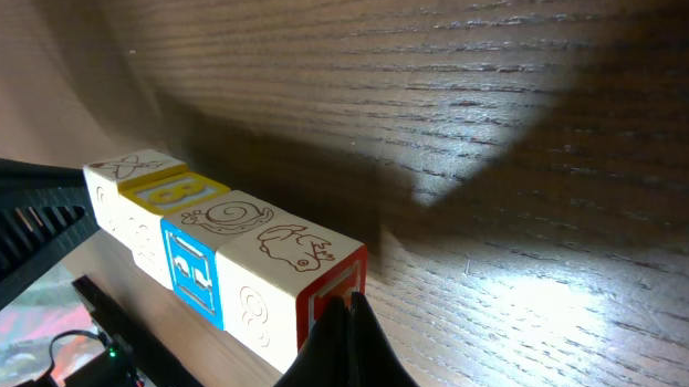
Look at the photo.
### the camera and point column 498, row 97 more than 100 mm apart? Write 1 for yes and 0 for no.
0

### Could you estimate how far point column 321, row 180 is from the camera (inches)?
Roughly 4.4 in from the viewpoint.

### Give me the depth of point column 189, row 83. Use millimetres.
It's about 133 mm away.

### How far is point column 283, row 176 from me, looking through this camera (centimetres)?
Estimated at 12.2 cm.

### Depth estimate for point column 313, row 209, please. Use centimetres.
Its depth is about 12.0 cm.

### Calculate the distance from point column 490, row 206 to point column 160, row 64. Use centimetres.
roughly 13.2 cm

